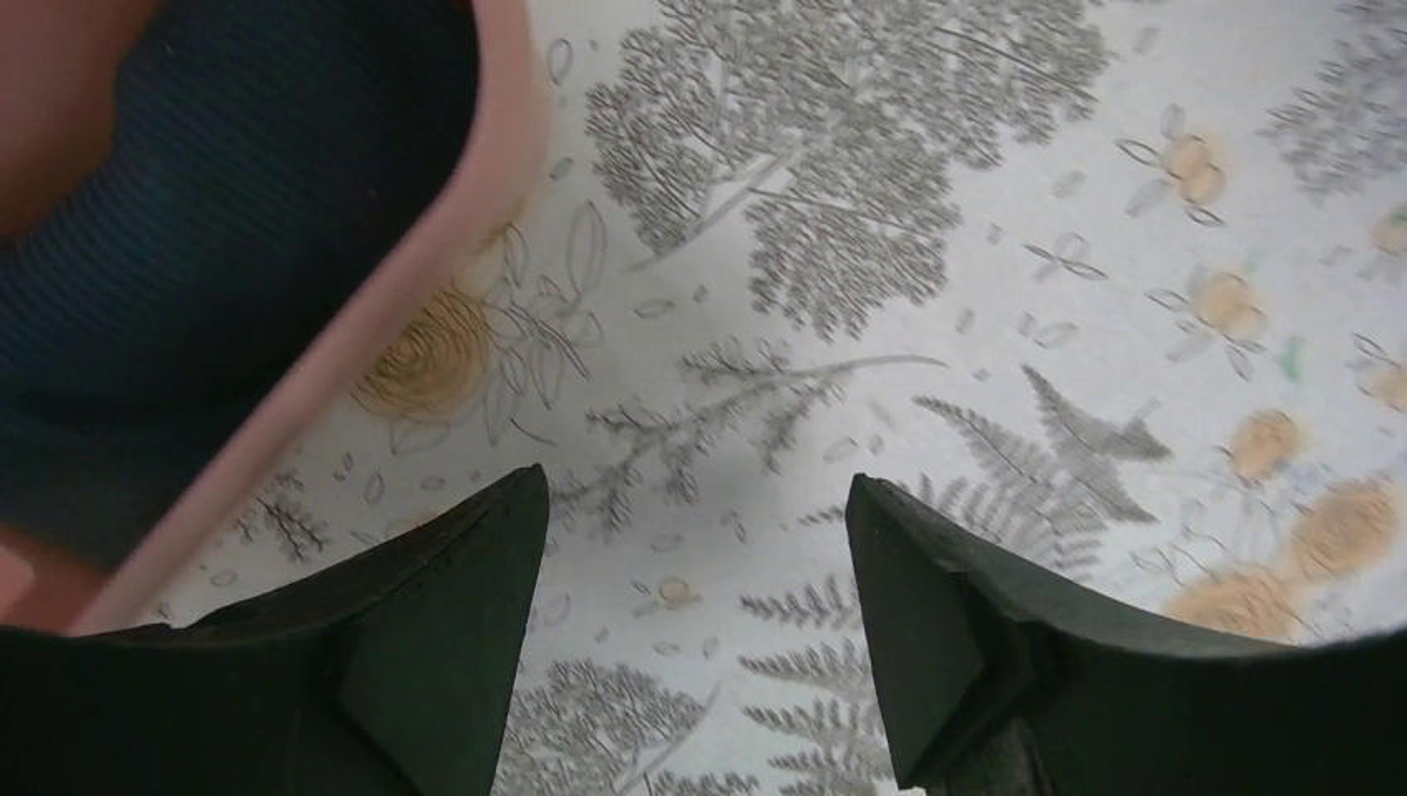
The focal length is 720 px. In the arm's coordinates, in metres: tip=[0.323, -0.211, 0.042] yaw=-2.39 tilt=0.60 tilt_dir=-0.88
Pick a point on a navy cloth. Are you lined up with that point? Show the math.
Navy cloth: pixel (296, 100)
Going straight down, the gripper lands at: (693, 445)
Offset right in the picture ≈ -0.059 m
Offset up in the picture ≈ 0.073 m
Picture right, in the arm's axes = (cos(yaw), sin(yaw)) = (cos(-2.39), sin(-2.39)) = (-0.731, -0.683)
Picture up, in the arm's axes = (-sin(yaw), cos(yaw)) = (0.683, -0.731)
Move = offset right × picture right + offset up × picture up = -0.059 × (-0.731, -0.683) + 0.073 × (0.683, -0.731) = (0.093, -0.013) m
New position = tip + move = (0.323, -0.211) + (0.093, -0.013) = (0.416, -0.224) m
Distance to move = √(0.093² + (-0.013)²) = 0.094 m
Lined up (within 0.02 m)? 0.094 ≥ 0.02, so no
